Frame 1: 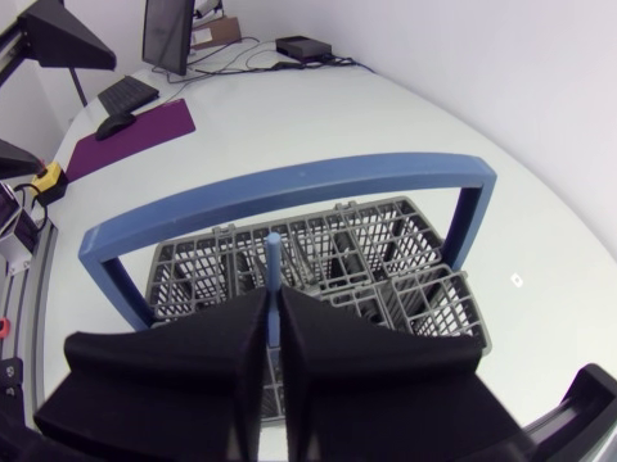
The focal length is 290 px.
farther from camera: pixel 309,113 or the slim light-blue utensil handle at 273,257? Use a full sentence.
Looking at pixel 309,113 and the slim light-blue utensil handle at 273,257, the one further back is pixel 309,113.
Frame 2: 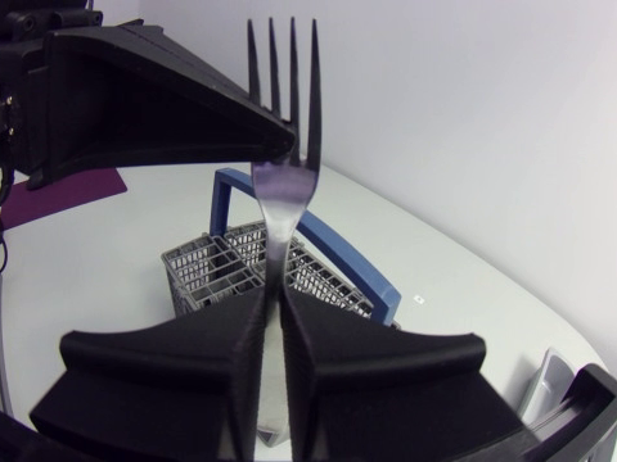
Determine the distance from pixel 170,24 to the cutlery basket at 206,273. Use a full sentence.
Going straight from pixel 170,24 to the cutlery basket at 206,273 covers 184.3 centimeters.
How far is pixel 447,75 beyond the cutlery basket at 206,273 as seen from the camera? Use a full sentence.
The distance from the camera to pixel 447,75 exceeds that to the cutlery basket at 206,273 by 27.5 centimeters.
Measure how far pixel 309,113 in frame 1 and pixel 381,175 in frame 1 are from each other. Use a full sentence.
The distance from pixel 309,113 in frame 1 to pixel 381,175 in frame 1 is 55.0 centimeters.
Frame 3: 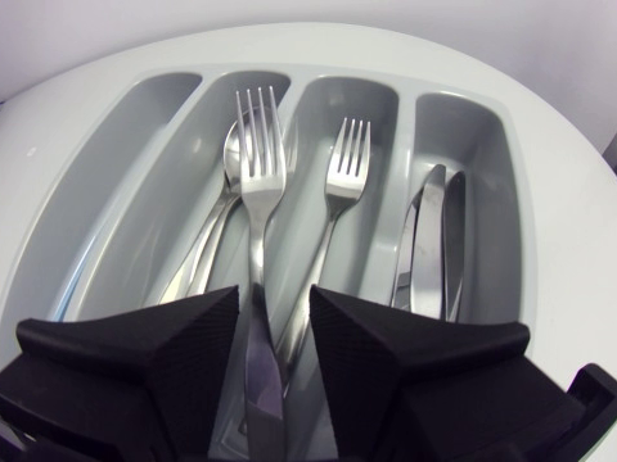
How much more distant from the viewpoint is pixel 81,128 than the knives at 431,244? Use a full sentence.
Pixel 81,128 is more remote from the camera than the knives at 431,244 by 11.3 centimeters.
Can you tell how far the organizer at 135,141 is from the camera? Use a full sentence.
The camera sees the organizer at 135,141 at a depth of 20.7 centimeters.
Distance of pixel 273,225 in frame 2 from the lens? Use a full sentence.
Looking through the camera, pixel 273,225 in frame 2 is about 10.0 centimeters away.
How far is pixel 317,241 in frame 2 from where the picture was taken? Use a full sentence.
The depth of pixel 317,241 in frame 2 is 19.8 centimeters.
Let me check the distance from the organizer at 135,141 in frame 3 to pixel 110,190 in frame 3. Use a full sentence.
The actual distance between the organizer at 135,141 in frame 3 and pixel 110,190 in frame 3 is close to 4.8 centimeters.
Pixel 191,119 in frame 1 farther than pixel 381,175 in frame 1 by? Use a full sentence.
How much farther pixel 191,119 in frame 1 is than pixel 381,175 in frame 1 from the camera: 51.7 centimeters.
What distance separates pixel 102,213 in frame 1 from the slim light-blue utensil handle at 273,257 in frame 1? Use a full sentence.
As the crow flies, pixel 102,213 in frame 1 to the slim light-blue utensil handle at 273,257 in frame 1 is 47.2 centimeters.
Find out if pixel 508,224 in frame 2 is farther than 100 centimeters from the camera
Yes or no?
no
